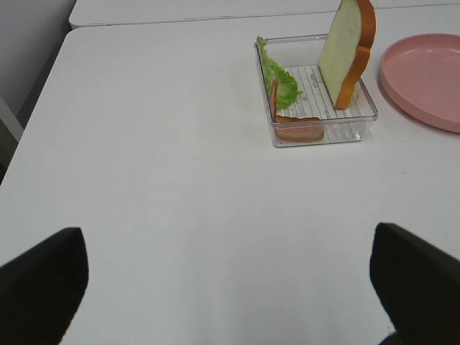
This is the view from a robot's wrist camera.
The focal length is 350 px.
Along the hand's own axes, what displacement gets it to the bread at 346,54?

right: 16.2 cm, up: 3.2 cm, forward: 38.8 cm

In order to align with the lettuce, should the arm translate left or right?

right

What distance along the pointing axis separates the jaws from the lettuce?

43.7 cm

